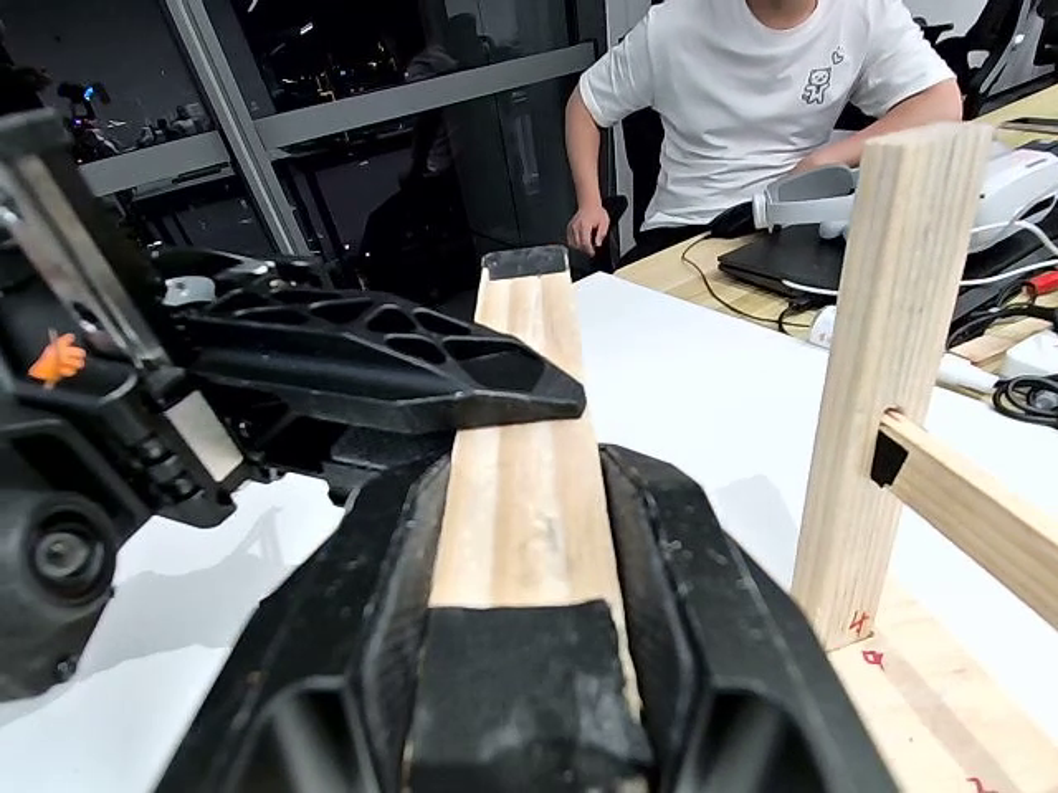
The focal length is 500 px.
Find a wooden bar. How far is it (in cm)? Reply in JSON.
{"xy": [919, 174], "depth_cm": 15.8}
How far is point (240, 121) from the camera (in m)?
1.156
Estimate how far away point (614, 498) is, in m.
0.089
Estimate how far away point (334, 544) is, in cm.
7.0
